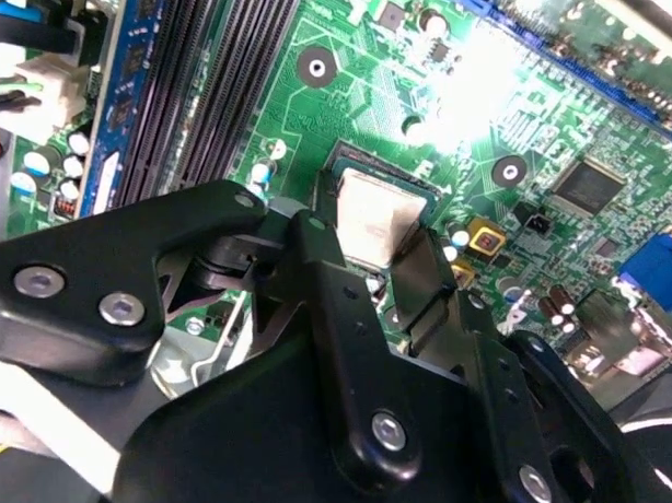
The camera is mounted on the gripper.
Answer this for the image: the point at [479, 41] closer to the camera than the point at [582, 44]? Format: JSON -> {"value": false}
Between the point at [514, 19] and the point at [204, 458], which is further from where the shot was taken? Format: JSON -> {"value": "point at [514, 19]"}
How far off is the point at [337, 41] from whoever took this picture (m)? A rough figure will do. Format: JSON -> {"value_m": 0.13}
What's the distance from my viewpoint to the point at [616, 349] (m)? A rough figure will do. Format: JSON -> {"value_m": 0.16}
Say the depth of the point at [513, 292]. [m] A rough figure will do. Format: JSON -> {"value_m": 0.18}
